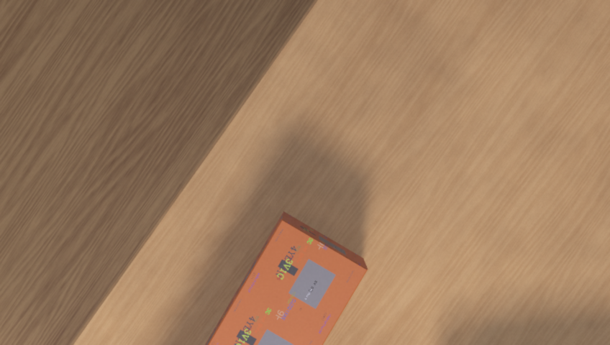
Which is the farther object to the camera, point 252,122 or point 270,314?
point 252,122

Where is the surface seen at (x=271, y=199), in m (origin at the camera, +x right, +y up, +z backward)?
(-0.025, -0.020, -0.897)

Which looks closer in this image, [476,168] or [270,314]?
[270,314]

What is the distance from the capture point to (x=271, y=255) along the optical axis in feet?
2.73

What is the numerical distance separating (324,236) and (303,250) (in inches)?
2.44

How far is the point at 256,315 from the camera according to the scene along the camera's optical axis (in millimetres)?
834

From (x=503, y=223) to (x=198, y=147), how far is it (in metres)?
0.91

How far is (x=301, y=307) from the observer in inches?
32.81

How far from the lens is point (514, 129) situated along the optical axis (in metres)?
0.89

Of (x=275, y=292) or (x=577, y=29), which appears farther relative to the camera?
(x=577, y=29)

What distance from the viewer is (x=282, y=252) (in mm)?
831

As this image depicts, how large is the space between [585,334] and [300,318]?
0.22 m

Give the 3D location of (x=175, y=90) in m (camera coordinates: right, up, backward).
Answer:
(-0.187, 0.117, -1.752)

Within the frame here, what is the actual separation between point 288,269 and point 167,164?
3.106ft

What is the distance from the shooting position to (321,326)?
2.736 feet

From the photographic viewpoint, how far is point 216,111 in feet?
5.75

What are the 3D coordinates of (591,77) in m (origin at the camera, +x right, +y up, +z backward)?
(0.210, 0.070, -0.892)

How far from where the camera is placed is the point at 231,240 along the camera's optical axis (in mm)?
898

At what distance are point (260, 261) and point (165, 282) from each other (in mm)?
101

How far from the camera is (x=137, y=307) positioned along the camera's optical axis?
0.90 m

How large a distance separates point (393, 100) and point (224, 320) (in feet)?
0.67
